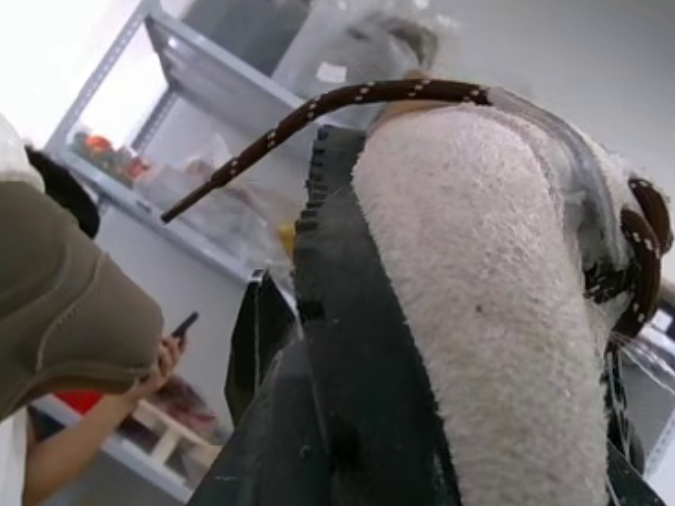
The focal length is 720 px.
### Camera distance of the shoe at 505,345? [millimetres] Leave out the unit.
58

### how far is it point 26,334 to point 558,156
[millimetres] Leave out the unit.
166

### Please report the distance between the lens and point 10,143. [millimetres] Leave out the unit.
211

### camera distance: point 307,272 less than point 26,334?
Yes

### depth of point 558,156
[millimetres] Leave out the unit.
83

### Is point 404,215 more than 50 mm from where the picture was taken?
Yes

